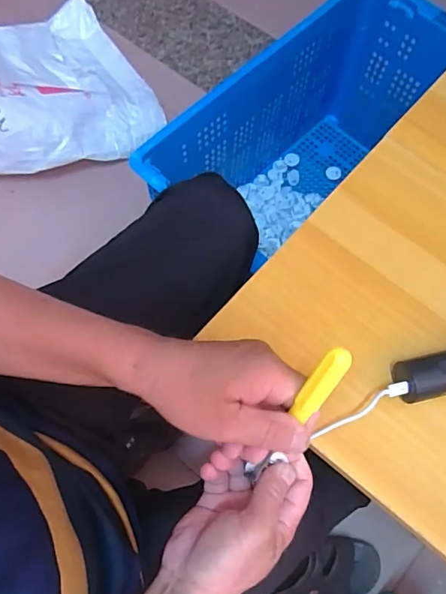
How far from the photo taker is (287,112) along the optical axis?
39.60 inches

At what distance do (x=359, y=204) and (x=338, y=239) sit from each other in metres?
0.044

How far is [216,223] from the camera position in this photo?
481 millimetres

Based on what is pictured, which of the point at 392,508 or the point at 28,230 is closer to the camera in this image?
the point at 392,508

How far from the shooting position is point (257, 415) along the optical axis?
292mm

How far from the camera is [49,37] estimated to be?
3.931 feet

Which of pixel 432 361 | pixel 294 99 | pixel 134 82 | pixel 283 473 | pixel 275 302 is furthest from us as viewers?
pixel 134 82

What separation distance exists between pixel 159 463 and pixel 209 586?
576mm

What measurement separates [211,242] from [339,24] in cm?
66.4

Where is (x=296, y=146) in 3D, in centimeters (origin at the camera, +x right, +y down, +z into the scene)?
(16.0, -32.8, 112.1)

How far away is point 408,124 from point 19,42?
1018mm

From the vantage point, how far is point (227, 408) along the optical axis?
11.15 inches

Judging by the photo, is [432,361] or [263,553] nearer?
[263,553]

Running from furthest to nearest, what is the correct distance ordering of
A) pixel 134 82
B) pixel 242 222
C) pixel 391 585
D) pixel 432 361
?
pixel 134 82 > pixel 391 585 > pixel 242 222 > pixel 432 361

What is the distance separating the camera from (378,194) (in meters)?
0.483

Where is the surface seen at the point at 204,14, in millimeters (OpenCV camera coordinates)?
(-55, -706, 1301)

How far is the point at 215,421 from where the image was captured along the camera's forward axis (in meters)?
0.283

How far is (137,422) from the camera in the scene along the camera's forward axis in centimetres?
80.2

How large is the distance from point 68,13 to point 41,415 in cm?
114.3

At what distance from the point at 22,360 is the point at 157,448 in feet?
1.750

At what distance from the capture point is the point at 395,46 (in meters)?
0.948

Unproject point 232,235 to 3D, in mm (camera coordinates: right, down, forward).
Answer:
(7, -57, 479)

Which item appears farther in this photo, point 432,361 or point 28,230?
point 28,230
